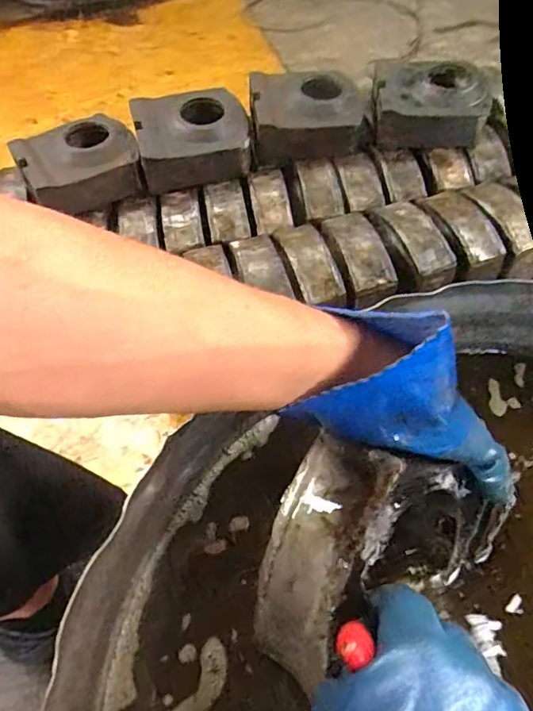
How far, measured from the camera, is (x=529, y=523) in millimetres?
419

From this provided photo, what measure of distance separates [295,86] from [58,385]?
0.87 m

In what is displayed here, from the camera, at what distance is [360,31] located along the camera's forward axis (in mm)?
1614

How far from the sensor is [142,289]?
226 mm

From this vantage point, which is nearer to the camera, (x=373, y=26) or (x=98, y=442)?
(x=98, y=442)

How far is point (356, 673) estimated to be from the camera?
22.9 centimetres

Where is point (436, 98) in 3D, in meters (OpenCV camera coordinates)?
(0.285, -0.431, 0.906)

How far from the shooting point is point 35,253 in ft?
0.64

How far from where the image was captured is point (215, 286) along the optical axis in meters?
0.25

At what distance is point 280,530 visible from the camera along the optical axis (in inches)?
13.25

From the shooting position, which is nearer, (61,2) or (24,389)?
(24,389)

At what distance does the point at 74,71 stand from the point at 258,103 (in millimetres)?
932

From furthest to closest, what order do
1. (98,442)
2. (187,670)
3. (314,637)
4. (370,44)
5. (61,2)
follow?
(61,2), (370,44), (98,442), (187,670), (314,637)

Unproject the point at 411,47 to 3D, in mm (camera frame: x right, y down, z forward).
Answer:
(412, -877, 1541)

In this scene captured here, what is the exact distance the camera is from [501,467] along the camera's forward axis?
1.175 ft

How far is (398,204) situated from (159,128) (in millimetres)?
428

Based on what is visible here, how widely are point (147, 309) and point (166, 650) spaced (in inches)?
10.79

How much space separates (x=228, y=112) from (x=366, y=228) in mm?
326

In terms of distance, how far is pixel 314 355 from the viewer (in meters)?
0.28

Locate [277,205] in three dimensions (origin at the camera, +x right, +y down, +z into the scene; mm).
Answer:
(18, -249, 896)

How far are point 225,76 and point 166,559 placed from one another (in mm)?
1569

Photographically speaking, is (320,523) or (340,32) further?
(340,32)

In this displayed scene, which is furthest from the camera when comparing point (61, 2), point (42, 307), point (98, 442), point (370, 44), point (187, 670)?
point (61, 2)
